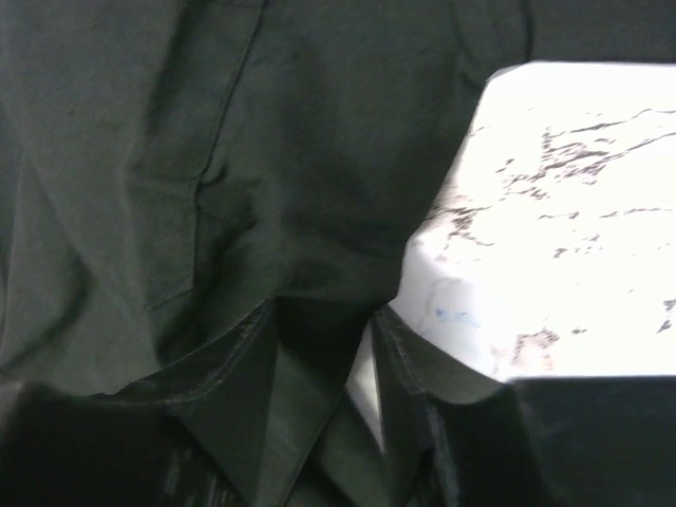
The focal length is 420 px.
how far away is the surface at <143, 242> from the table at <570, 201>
About 158 mm.
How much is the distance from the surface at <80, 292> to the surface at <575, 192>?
About 232 mm.
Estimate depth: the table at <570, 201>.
About 120 mm.
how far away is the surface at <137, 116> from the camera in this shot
About 175 mm.
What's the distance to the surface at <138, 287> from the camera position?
About 171 mm.
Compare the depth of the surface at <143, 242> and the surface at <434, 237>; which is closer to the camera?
The surface at <434, 237>.
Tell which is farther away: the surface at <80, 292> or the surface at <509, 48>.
The surface at <80, 292>.
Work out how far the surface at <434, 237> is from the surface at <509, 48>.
About 59 mm.
